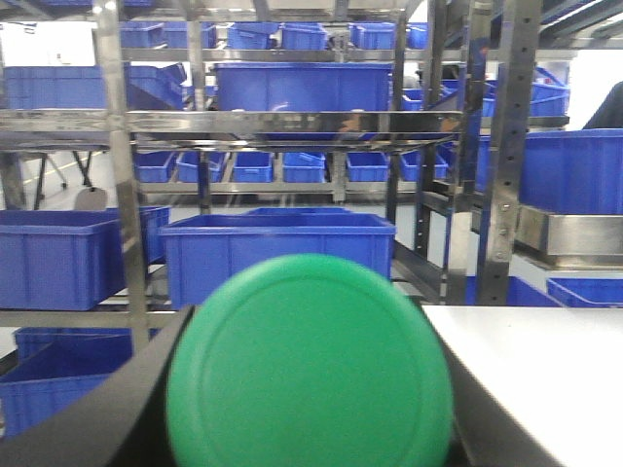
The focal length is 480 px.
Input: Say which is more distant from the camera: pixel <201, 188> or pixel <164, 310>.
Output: Pixel <201, 188>.
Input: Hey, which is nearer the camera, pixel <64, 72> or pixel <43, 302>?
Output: Pixel <43, 302>.
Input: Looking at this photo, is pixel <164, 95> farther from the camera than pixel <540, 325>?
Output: Yes.
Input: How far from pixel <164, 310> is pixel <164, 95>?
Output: 65.4 cm.
